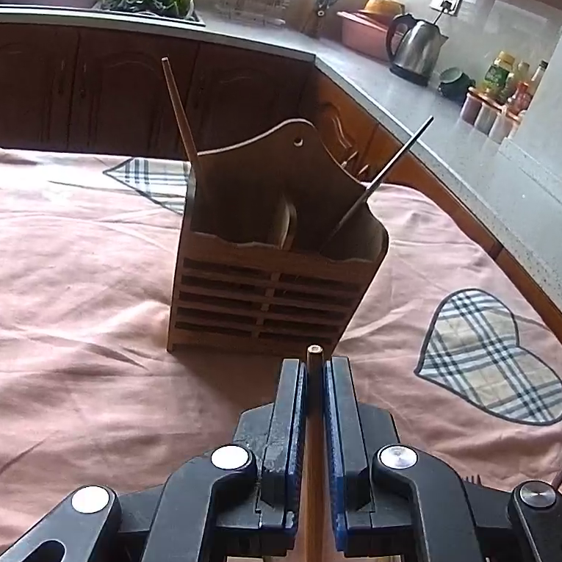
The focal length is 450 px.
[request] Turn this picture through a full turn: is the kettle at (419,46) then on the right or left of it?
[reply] right
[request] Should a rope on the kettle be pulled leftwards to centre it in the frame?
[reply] yes
